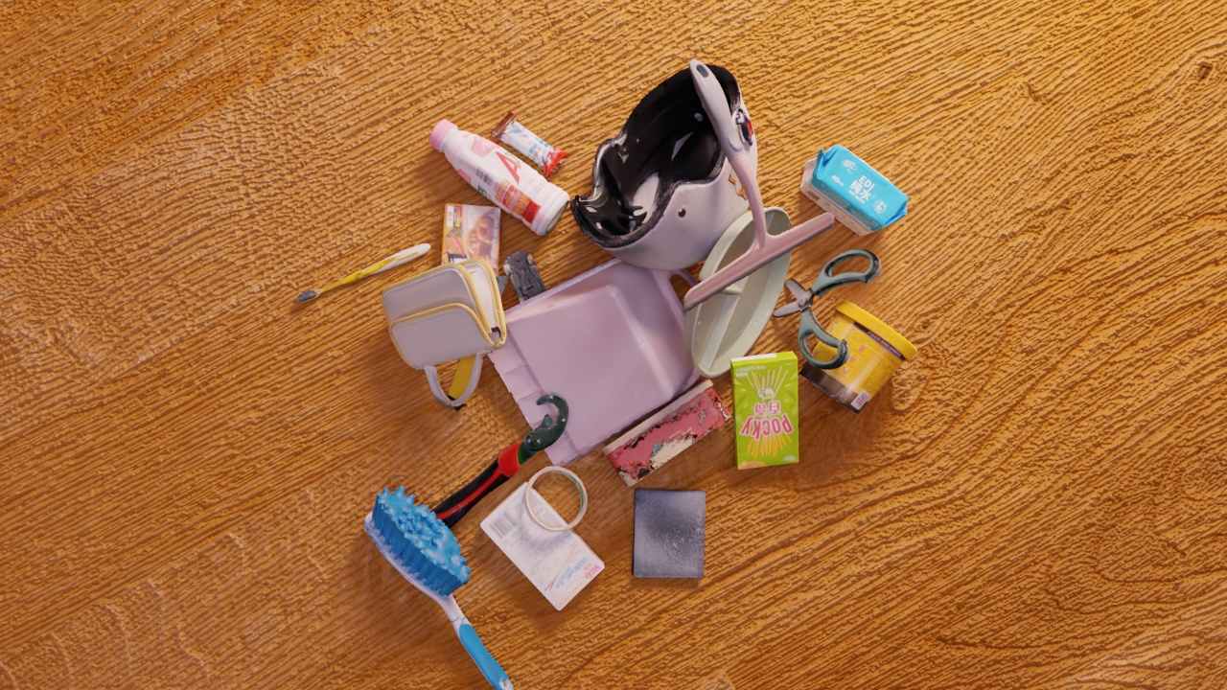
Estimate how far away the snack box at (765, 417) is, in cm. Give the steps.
Edge pixels: (763, 354), (769, 466)
Physical size ~ 14.9 cm
Size in the image = sqrt((769 - 763)**2 + (466 - 354)**2) = 112 px
Focal length ~ 880 px
Depth = focal length * physical size / size in the image = 880 * 14.9 / 112 = 117.1 cm
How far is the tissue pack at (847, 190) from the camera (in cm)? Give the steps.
Edge pixels: (810, 159), (894, 223)
Physical size ~ 14.0 cm
Size in the image = sqrt((894 - 810)**2 + (223 - 159)**2) = 106 px
Depth = focal length * physical size / size in the image = 880 * 14.0 / 106 = 116.2 cm
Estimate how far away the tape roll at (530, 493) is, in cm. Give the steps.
Edge pixels: (555, 465), (555, 531)
Physical size ~ 8.8 cm
Size in the image = 531 - 465 = 66 px
Depth = focal length * physical size / size in the image = 880 * 8.8 / 66 = 117.3 cm
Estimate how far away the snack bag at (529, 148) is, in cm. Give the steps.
Edge pixels: (499, 122), (559, 167)
Physical size ~ 10.0 cm
Size in the image = sqrt((559 - 499)**2 + (167 - 122)**2) = 75 px
Depth = focal length * physical size / size in the image = 880 * 10.0 / 75 = 117.3 cm
